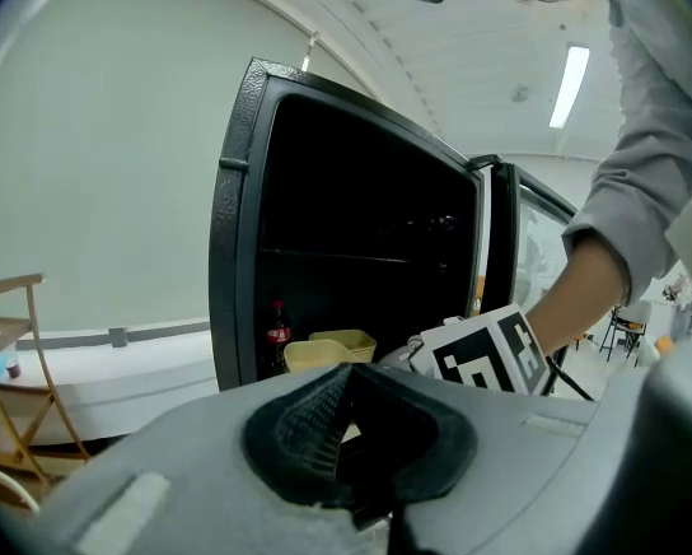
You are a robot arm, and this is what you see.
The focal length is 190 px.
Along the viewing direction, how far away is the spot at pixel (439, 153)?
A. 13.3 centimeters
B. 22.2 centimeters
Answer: B.
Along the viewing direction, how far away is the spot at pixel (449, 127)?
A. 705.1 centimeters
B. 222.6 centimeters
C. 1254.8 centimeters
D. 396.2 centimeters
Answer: B.
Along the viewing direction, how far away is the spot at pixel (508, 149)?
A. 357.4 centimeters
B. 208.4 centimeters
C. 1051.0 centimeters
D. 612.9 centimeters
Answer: B.
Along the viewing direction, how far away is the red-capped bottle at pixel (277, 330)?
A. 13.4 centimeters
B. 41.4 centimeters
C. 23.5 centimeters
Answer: B.
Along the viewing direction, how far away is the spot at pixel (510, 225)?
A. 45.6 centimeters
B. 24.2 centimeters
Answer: B.
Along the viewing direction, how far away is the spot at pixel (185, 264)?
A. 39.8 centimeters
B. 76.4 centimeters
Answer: B.
